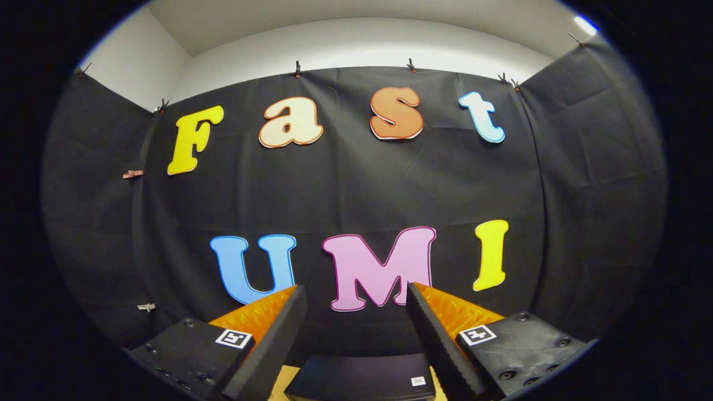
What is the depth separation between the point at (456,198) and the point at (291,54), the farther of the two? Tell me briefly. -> The point at (291,54) is farther by 39.3 cm.
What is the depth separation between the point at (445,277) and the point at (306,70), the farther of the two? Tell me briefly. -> The point at (306,70) is farther by 13.2 cm.
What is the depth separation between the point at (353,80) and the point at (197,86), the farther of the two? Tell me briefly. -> The point at (197,86) is farther by 27.1 cm.
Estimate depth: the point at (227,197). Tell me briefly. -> Approximately 63.4 cm.
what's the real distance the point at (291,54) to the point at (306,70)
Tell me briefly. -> It's about 58.0 cm.
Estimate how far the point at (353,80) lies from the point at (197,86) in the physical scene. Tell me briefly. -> About 121.5 cm, straight-line.
